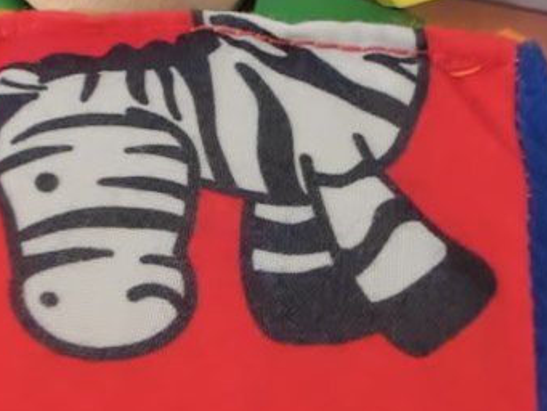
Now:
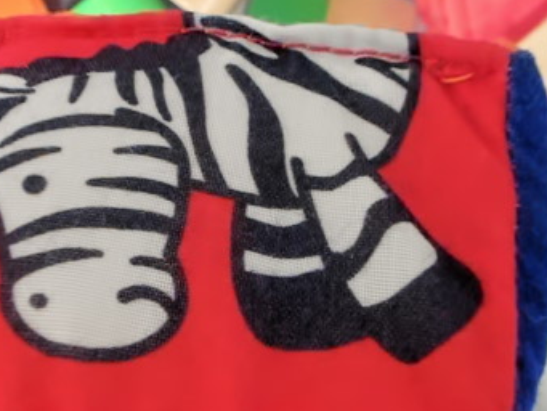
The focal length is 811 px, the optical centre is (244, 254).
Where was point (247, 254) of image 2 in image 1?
moved
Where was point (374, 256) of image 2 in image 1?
moved
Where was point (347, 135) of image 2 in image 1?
moved
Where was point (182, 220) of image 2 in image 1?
moved
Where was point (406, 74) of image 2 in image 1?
moved
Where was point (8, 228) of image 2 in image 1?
moved
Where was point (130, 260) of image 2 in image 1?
moved
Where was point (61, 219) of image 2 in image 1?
moved
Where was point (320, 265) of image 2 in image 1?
moved
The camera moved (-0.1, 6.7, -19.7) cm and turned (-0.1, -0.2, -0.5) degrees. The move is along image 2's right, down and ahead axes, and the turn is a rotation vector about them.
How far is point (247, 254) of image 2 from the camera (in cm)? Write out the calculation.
Match in image 1: it moved, so can't triangulate
Estimated depth: about 10.8 cm
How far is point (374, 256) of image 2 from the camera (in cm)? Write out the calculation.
Match in image 1: it moved, so can't triangulate
Estimated depth: about 10.8 cm
